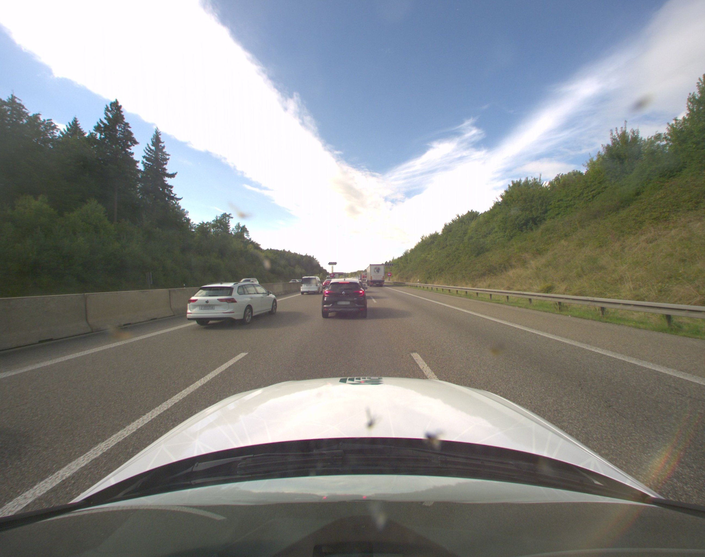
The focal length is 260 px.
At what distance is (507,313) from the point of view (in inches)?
429

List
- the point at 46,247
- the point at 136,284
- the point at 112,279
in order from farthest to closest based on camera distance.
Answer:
the point at 136,284
the point at 112,279
the point at 46,247

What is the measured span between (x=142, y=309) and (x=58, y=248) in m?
28.2

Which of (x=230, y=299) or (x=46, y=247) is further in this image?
(x=46, y=247)

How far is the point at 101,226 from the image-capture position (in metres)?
36.1

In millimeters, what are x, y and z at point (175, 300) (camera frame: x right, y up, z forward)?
(-8207, -1057, 11903)

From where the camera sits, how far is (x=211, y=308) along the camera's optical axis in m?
8.12

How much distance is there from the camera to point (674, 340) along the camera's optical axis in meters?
6.06

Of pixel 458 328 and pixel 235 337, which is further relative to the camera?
pixel 458 328

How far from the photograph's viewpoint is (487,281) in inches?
999

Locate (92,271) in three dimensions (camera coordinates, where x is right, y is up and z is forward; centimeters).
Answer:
(-2891, 57, 2878)

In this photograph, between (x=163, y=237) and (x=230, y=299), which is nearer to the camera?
(x=230, y=299)

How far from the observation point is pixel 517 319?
9.36 m

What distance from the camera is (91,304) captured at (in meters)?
8.14

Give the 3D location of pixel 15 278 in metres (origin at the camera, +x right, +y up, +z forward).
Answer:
(-30.10, -0.12, 23.24)

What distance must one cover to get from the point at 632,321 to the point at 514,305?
557cm

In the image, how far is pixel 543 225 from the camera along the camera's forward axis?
102ft

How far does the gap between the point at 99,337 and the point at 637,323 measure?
15915mm

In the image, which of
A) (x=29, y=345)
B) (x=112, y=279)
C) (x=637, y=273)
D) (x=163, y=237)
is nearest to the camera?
(x=29, y=345)

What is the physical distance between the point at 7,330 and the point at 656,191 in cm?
3337

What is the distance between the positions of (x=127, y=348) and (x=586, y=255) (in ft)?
78.2

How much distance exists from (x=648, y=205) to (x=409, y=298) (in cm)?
1662

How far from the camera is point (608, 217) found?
69.0ft
